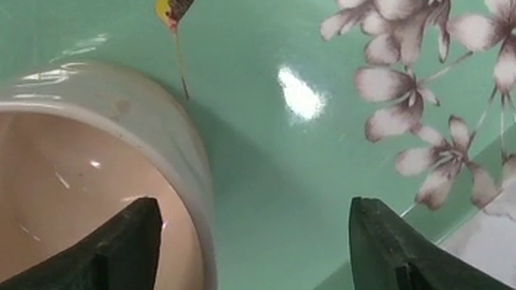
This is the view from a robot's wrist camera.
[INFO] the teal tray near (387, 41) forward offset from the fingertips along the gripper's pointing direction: 8.8 cm.
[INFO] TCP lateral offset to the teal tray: 4.9 cm right.
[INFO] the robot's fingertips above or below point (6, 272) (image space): Above.
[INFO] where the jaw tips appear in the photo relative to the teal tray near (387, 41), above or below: Below.
